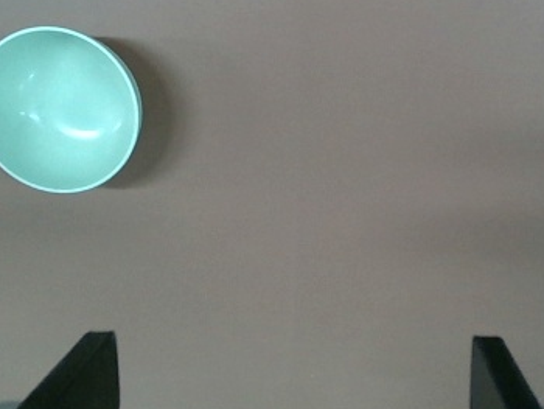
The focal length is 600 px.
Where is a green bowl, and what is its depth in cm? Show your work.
Location: (53, 100)
Endpoints: (20, 179), (91, 37)
Span in pixels = √((91 - 20)² + (179 - 37)²) = 159 px
Physical span ≈ 13.2 cm
Depth = focal length × physical span / span in pixels = 600 × 13.2 / 159 = 49.8 cm
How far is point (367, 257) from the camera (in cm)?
55.0
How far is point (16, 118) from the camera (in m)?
0.504
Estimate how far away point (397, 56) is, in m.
0.512
